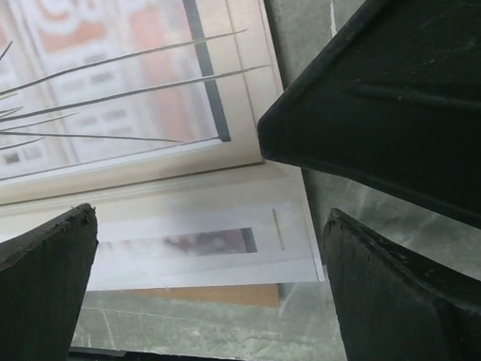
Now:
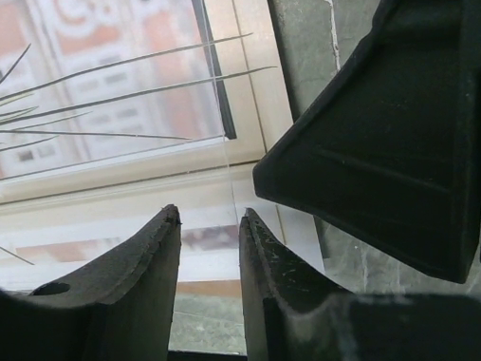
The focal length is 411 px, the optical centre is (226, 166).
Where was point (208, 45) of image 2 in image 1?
[199, 42]
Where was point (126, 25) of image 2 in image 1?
[112, 21]
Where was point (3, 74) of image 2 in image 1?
out of view
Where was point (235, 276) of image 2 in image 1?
[231, 282]
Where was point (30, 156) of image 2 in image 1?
[16, 158]
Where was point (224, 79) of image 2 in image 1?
[216, 78]
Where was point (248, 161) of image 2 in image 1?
[243, 164]
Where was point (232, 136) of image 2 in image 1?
[226, 138]
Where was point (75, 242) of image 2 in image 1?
hidden
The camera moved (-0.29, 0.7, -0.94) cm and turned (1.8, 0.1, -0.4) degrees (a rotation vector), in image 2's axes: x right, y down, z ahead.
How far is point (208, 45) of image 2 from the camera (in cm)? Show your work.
Same point in image 1: (199, 42)
Lens distortion: small
With the camera's turn undone = (199, 42) rotated by (-1.8, -0.1, 0.4) degrees = (199, 56)
Parallax in y = 56 − 45 = 11 px
Pixels from centre = 56 − 166 = -110 px
Depth = (focal length × move down − pixels from centre × move ahead) / parallax = (411 × 0.7 − (-110) × (-0.94)) / 11 = (287.7 − 103.4) / 11 = 184.3 / 11 = 16.8 cm
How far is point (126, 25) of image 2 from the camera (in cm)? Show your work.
Same point in image 1: (112, 21)
Lens distortion: small
With the camera's turn undone = (112, 21) rotated by (-1.8, -0.1, 0.4) degrees = (113, 35)
Parallax in x = 113 − 126 = -13 px
Pixels from centre = 113 − 226 = -113 px
Depth = (focal length × move right − pixels from centre × move ahead) / parallax = (411 × (-0.29) − (-113) × (-0.94)) / (-13) = (-119.19 − 106.22) / (-13) = -225.41 / (-13) = 17.3 cm
